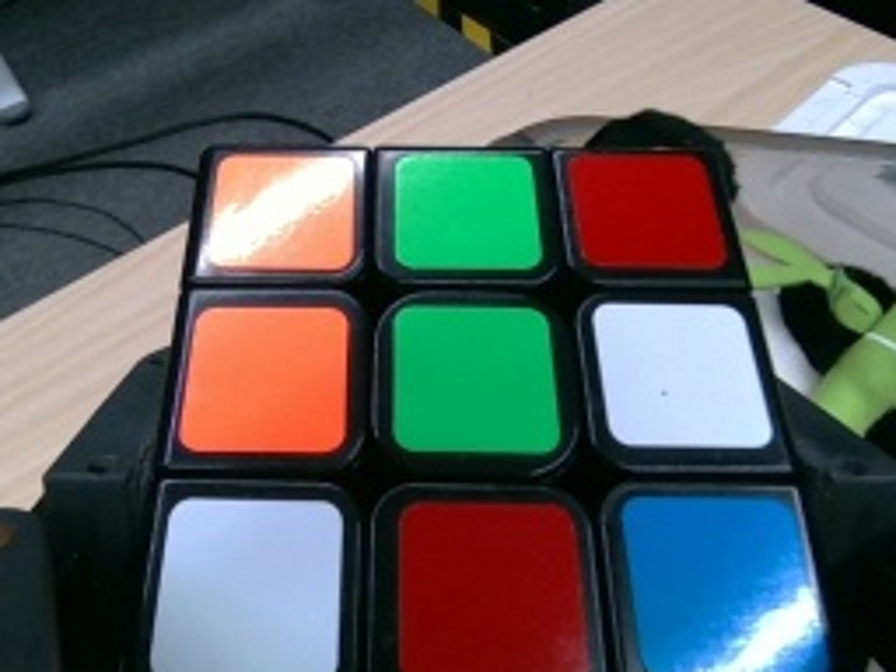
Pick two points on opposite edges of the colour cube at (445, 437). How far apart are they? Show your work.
Actual size ≈ 6.1 cm
Edge pixels: (162, 437), (785, 437)
Size in pixels = 785 − 162 = 623 px
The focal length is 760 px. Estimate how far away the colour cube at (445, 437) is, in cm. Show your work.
Depth = focal length × actual size ÷ size in pixels = 760 × 6.1 ÷ 623 = 7.4 cm
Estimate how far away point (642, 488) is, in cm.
7.2
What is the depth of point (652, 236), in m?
0.086
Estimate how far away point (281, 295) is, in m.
0.083
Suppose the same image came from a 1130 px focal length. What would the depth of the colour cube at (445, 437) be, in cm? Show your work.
Depth = focal length × actual size ÷ size in pixels = 1130 × 6.1 ÷ 623 = 11.1 cm
